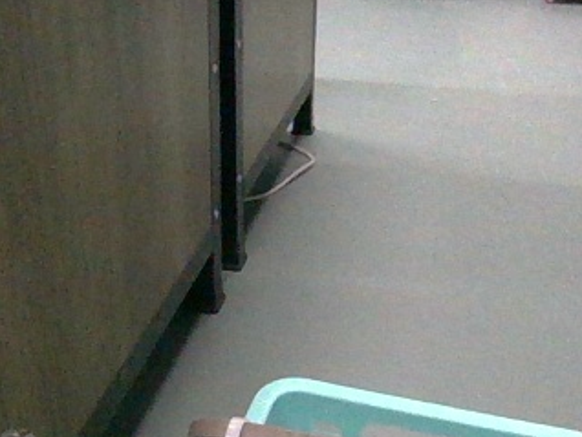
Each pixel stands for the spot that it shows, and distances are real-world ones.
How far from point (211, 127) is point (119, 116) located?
0.283 m

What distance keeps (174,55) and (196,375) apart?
0.390 meters

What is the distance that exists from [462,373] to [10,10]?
2.189ft

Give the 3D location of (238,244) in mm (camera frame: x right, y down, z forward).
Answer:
(-81, 41, 1123)

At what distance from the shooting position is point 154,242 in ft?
2.522

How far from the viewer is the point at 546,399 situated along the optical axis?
0.861m

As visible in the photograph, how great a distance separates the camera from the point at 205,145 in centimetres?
91.7

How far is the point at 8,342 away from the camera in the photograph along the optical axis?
1.580ft

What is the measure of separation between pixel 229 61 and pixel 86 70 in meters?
0.423

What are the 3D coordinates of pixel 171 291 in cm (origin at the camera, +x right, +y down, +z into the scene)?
(-13.8, 8.5, 83.3)

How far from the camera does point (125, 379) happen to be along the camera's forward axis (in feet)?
2.322

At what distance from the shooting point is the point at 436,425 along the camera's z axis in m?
0.605

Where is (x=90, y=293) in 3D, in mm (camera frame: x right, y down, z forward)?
(-172, 64, 618)

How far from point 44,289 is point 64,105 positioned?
0.138m

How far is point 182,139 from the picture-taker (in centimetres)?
83.3

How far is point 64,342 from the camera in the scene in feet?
1.882

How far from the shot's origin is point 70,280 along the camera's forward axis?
1.886 feet
